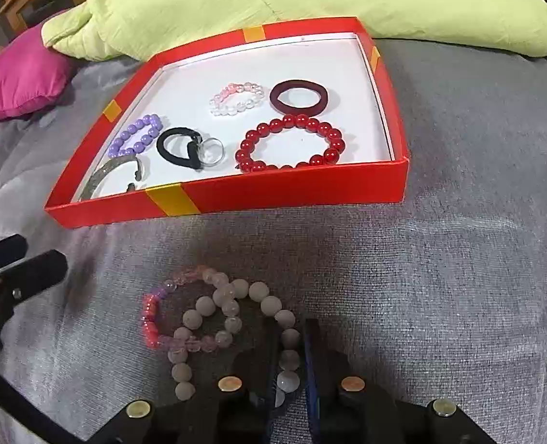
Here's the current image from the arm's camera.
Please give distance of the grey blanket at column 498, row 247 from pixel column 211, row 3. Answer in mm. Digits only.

422

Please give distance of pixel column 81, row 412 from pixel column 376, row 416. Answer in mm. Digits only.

166

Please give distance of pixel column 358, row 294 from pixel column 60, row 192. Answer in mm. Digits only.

251

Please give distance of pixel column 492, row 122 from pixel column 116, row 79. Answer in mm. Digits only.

572

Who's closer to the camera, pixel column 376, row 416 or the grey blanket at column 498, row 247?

pixel column 376, row 416

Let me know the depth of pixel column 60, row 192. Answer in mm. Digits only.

213

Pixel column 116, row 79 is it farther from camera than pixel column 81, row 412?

Yes

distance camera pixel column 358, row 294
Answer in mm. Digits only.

129

